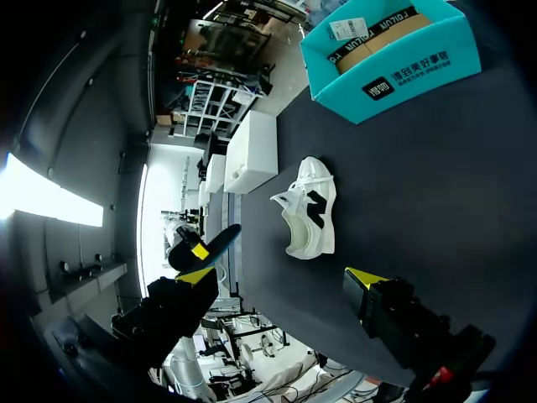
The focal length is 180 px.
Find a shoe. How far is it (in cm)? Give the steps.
Position in the image: (306, 203)
Opposite edges: (282, 215), (333, 201)
Apparent size = sqrt((333 - 282)^2 + (215 - 201)^2) = 53 px
Actual size ≈ 14.1 cm
Distance = focal length * actual size / apparent size = 180 * 14.1 / 53 = 47.9 cm
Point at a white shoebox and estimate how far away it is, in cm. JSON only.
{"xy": [252, 149], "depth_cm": 68.0}
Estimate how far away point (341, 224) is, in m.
0.437
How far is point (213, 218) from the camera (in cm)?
204.6
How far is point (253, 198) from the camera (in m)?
0.944
